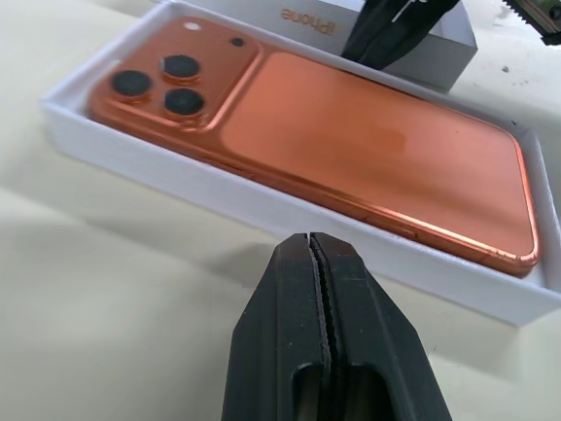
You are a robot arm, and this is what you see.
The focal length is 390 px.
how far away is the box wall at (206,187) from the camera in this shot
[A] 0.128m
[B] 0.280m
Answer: [A]
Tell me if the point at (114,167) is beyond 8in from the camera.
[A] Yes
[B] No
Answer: [B]
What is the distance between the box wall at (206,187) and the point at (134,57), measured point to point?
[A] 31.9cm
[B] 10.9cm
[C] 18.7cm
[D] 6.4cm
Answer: [D]
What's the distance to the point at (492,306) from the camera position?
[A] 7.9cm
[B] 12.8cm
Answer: [B]
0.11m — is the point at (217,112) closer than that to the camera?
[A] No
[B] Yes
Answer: [A]
